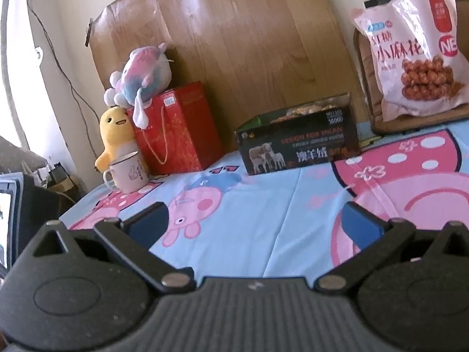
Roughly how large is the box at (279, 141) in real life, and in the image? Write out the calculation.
True size ~ 19.9 cm
Opposite edges: (238, 151), (356, 123)
Size in the image = sqrt((356 - 238)**2 + (151 - 123)**2) = 121 px
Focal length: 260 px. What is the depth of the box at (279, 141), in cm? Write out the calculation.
Distance from the camera = focal length * true size / size in the image = 260 * 19.9 / 121 = 42.8 cm
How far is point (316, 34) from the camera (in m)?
0.513
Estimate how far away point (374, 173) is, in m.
0.313
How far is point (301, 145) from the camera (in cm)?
40.7
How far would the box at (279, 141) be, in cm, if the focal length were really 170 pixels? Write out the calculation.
Distance from the camera = focal length * true size / size in the image = 170 * 19.9 / 121 = 28.0 cm
